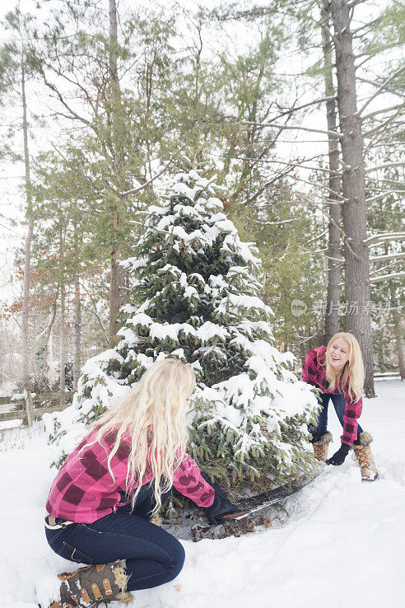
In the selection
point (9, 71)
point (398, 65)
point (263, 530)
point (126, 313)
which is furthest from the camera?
point (9, 71)

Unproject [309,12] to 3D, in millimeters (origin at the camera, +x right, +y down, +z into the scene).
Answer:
(1825, -4939, 6149)

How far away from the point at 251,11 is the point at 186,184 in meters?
5.60

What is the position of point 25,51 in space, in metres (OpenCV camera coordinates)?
(-3.95, -5.65, 8.09)

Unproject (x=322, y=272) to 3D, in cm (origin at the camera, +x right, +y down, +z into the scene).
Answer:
(433, -115, 1300)

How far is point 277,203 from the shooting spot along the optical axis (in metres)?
8.75

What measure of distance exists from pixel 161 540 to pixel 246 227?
266 inches

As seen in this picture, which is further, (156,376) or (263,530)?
(263,530)

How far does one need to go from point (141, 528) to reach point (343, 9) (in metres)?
9.09

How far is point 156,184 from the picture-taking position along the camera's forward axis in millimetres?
8421

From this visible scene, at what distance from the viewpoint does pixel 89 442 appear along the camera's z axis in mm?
1843

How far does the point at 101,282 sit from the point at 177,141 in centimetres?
836

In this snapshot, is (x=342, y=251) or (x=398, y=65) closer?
(x=398, y=65)

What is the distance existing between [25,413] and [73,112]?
24.6ft

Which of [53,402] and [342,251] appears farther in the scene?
[53,402]

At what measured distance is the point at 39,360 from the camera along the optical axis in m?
19.1

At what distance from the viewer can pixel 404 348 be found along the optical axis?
111 ft

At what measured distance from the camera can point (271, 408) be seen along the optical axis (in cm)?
273

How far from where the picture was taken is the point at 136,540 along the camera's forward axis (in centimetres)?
182

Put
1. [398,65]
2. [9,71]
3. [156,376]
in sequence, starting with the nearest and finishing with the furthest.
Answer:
1. [156,376]
2. [398,65]
3. [9,71]

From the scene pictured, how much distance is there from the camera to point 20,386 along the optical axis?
15.1 m

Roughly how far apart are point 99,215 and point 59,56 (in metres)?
4.03

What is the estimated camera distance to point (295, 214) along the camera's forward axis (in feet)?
28.6
